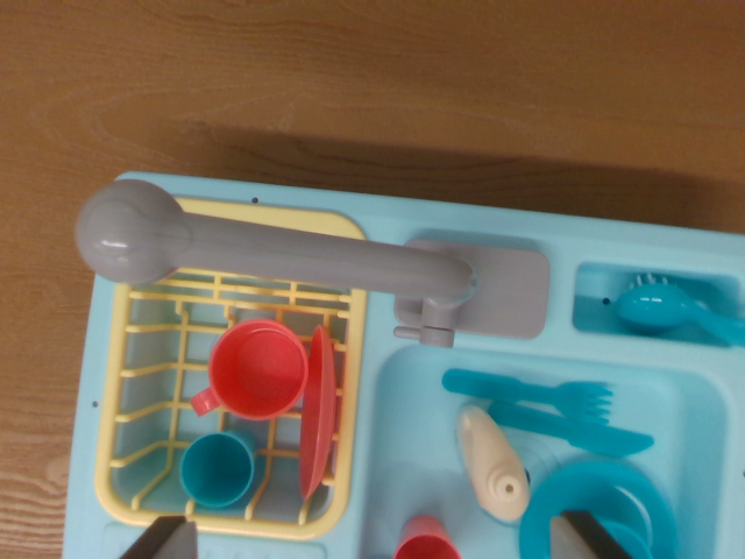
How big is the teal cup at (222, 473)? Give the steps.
Actual size: about 4.2 cm
Opposite edges: (191, 442), (243, 494)
Size in pixels = sqrt((243 - 191)^2 + (494 - 442)^2) = 74 px
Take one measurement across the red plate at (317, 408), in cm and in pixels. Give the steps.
Actual size: about 9.0 cm
Opposite edges: (313, 493), (324, 327)
Size in pixels = sqrt((324 - 313)^2 + (493 - 327)^2) = 166 px
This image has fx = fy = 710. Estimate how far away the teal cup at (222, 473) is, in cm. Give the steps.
Depth = focal length * actual size / size in pixels = 710 * 4.2 / 74 = 40.3 cm
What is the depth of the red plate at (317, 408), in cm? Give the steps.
Depth = focal length * actual size / size in pixels = 710 * 9.0 / 166 = 38.5 cm
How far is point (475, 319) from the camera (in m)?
0.391
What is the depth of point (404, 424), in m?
0.466
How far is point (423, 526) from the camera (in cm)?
43.0
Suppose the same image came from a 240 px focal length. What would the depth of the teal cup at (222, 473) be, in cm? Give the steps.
Depth = focal length * actual size / size in pixels = 240 * 4.2 / 74 = 13.6 cm
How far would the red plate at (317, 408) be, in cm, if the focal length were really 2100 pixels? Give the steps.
Depth = focal length * actual size / size in pixels = 2100 * 9.0 / 166 = 113.9 cm
